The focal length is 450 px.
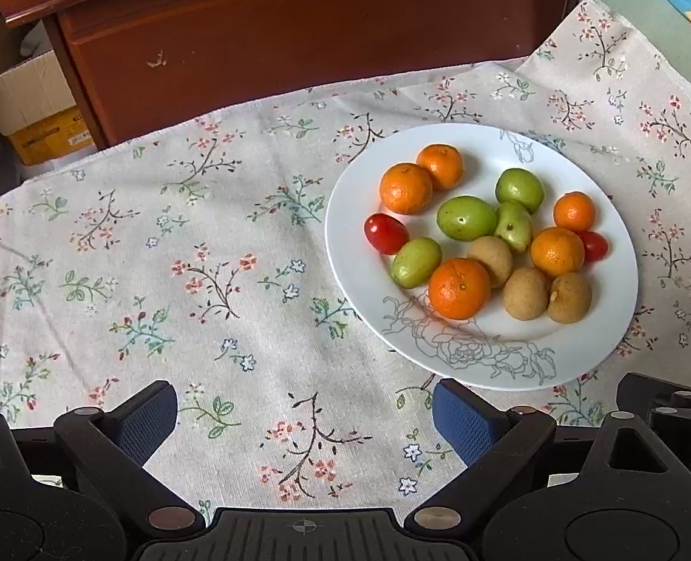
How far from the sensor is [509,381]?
0.216m

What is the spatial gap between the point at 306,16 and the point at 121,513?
1.103ft

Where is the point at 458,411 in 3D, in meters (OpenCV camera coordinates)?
(0.033, 0.038, 0.124)

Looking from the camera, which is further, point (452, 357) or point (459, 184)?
point (459, 184)

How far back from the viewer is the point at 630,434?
0.265 feet

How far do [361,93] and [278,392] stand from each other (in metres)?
0.255

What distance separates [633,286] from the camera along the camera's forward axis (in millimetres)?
246

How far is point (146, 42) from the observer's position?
0.272 meters

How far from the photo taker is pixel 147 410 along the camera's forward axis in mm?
112

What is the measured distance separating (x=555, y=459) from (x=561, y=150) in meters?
0.304

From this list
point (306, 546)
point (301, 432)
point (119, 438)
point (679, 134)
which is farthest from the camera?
point (679, 134)

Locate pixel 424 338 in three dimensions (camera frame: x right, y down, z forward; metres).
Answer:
(0.041, 0.030, 0.232)

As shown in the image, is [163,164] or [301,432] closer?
[301,432]

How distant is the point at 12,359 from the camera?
0.230 meters

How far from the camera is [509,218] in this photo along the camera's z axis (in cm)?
25.8

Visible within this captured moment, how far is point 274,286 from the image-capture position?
10.25 inches

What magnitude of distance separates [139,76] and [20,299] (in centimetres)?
18.7

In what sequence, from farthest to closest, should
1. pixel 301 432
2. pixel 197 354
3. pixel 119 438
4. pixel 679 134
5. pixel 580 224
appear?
1. pixel 679 134
2. pixel 580 224
3. pixel 197 354
4. pixel 301 432
5. pixel 119 438

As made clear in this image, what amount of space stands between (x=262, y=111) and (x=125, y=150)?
0.116 metres

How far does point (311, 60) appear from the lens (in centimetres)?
33.3

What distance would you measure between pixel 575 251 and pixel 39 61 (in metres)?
0.503

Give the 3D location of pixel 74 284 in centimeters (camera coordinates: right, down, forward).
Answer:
(-18.0, 0.3, 26.4)

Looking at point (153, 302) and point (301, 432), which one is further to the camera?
point (153, 302)
